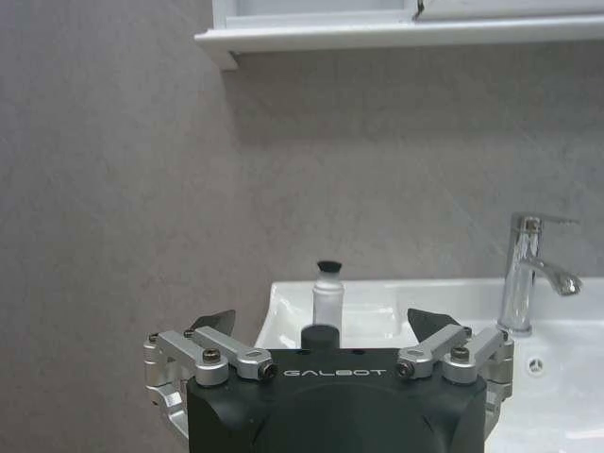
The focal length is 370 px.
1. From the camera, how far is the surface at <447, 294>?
From where the picture was taken, the surface at <447, 294> is about 24.0 inches away.
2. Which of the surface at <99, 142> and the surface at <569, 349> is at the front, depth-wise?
In this photo, of the surface at <99, 142> and the surface at <569, 349>, the one closer to the camera is the surface at <569, 349>.
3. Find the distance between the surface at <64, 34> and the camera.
The image puts the surface at <64, 34> at a depth of 23.6 inches.
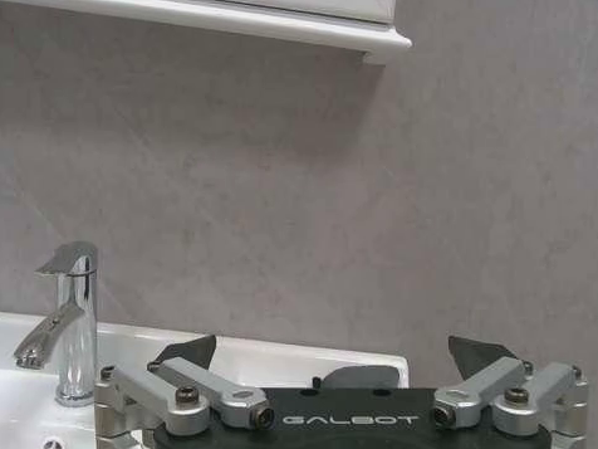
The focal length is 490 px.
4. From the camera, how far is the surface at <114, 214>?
From where the picture was taken, the surface at <114, 214> is about 23.6 inches away.
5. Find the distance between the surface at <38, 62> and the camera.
The image puts the surface at <38, 62> at a depth of 22.1 inches.
